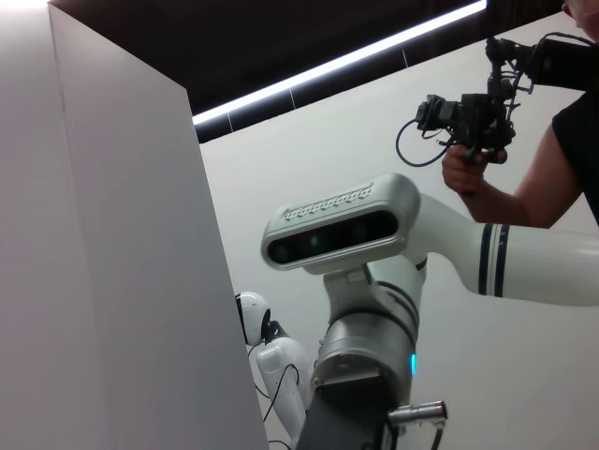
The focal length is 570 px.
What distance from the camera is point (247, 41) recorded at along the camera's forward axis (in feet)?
14.040

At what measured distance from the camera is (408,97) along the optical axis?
2796 mm

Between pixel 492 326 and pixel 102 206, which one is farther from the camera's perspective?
pixel 492 326

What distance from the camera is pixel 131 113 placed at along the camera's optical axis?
3.832 ft

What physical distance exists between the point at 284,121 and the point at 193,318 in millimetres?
2108

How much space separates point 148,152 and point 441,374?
5.952 ft

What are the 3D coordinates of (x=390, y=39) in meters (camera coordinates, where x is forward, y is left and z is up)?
(4.118, -0.702, 1.345)

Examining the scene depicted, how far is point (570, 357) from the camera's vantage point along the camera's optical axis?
92.45 inches

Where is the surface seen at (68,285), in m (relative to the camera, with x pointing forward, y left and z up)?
(0.805, 0.314, -0.082)

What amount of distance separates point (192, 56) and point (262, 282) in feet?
7.502

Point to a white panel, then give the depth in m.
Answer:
(104,263), 0.902 m

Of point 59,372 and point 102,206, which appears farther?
point 102,206

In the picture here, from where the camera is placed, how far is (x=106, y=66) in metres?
1.160

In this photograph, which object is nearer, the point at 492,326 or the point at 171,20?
the point at 492,326

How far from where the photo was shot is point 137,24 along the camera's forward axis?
12.964ft

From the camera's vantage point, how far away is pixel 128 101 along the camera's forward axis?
117.7cm

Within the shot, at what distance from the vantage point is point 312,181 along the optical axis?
2.878m

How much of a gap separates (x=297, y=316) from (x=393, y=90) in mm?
1209
